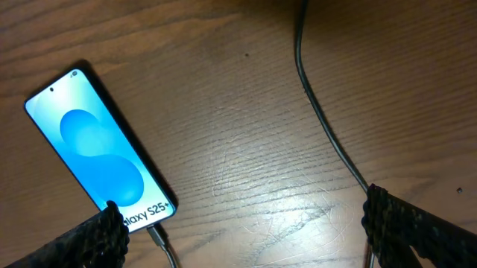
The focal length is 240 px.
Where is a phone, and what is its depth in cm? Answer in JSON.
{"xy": [71, 110], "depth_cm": 20.8}
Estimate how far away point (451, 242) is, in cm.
6.0
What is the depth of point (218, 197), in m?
0.228
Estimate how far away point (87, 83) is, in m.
0.200
